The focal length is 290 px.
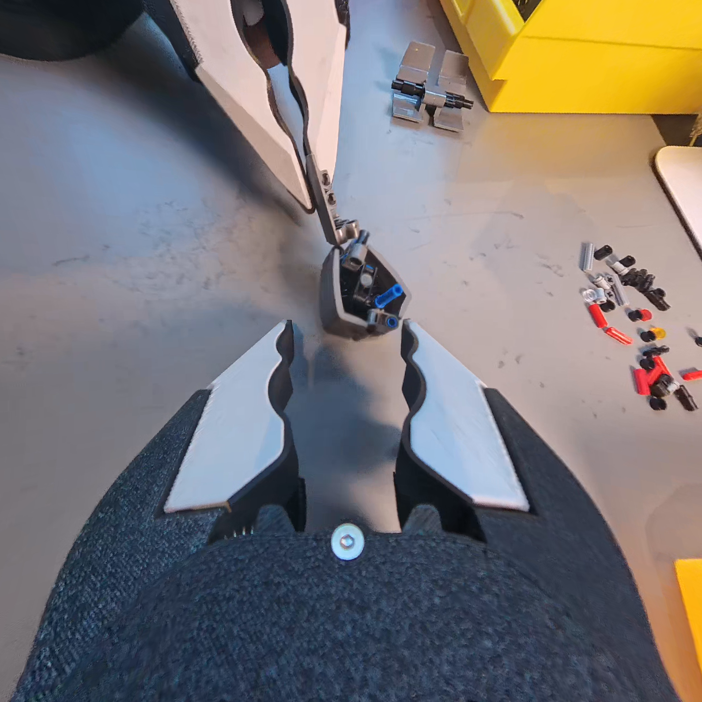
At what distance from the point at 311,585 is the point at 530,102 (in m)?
0.339

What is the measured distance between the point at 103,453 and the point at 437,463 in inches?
5.63

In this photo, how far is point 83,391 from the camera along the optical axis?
13.5cm

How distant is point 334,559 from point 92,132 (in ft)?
0.842

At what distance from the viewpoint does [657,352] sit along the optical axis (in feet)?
0.617

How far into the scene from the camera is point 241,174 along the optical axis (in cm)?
18.4

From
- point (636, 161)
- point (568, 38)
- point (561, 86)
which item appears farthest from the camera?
point (636, 161)

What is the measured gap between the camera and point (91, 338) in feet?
0.467

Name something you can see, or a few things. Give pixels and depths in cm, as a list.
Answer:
- bin [588,57]: 20.8 cm
- grey table [114,227]: 16.0 cm
- black axle [414,88]: 21.6 cm
- small grey shell assembly [361,289]: 13.3 cm

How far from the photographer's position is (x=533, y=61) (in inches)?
8.00

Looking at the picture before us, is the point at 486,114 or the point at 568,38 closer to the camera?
the point at 568,38

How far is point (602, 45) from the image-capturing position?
7.96 inches

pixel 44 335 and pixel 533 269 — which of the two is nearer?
pixel 44 335

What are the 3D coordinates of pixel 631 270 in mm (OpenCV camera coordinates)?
(198, -57, 208)

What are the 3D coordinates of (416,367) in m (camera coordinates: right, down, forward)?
(0.023, 0.006, 0.102)

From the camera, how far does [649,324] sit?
0.657 ft

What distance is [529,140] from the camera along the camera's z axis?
9.37 inches

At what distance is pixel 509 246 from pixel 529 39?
129 millimetres
